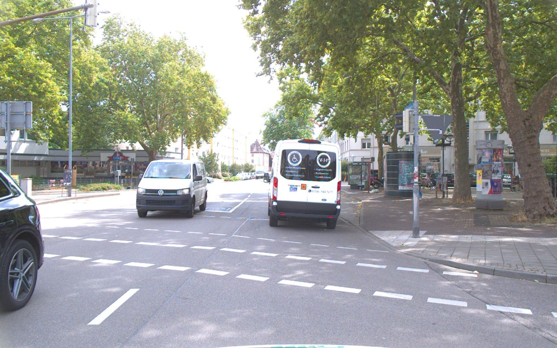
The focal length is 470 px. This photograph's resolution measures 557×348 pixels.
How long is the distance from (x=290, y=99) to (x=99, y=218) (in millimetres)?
21977

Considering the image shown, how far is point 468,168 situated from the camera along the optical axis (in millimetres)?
23249

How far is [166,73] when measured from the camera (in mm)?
50125

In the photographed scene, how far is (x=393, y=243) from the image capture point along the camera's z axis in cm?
1125

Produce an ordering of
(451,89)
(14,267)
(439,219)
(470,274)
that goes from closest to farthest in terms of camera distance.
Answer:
(14,267)
(470,274)
(439,219)
(451,89)

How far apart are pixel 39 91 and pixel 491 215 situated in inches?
1059

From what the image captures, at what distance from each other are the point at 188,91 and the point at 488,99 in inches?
1488

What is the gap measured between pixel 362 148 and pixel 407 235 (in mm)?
64667

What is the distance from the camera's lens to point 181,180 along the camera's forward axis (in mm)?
16159

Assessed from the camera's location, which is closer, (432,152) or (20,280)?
(20,280)

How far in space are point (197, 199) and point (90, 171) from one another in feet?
162

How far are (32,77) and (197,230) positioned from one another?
77.8ft

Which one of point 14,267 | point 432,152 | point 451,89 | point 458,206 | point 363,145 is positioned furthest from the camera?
point 363,145

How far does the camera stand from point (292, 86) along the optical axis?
1606 inches

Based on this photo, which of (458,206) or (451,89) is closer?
(458,206)

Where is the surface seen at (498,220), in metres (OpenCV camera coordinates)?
(7.08, 1.56, 15.39)

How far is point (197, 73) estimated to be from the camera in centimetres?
5179

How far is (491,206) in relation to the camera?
63.2ft

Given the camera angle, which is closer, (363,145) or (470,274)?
(470,274)

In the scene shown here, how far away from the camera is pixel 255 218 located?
54.2 ft

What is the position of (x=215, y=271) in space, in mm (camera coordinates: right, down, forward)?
(-1046, 1477, 7200)

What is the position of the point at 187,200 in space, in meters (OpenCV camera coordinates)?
(-3.22, 0.95, 15.81)

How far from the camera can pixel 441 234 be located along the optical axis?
12.2 m
